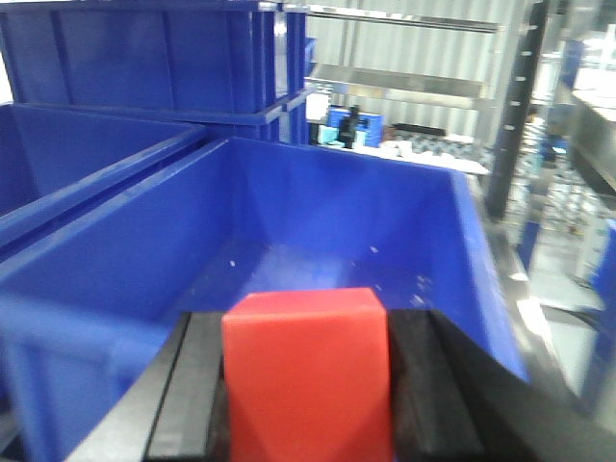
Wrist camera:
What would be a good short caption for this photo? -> Red block at the blue bins
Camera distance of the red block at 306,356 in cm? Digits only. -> 9.2
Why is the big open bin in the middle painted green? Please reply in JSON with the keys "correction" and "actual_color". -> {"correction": "The big open bin in the middle is not green.", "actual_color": "blue"}
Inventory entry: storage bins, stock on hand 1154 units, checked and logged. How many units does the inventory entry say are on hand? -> 1154 units
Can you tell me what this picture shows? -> A gripper's dark fingers are at a bright red block in front of an open blue bin, with more blue bins and metal framing behind it.
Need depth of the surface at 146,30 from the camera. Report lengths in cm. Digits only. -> 69.2
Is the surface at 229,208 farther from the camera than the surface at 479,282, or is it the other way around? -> surface at 229,208
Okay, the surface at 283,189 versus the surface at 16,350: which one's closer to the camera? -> surface at 16,350
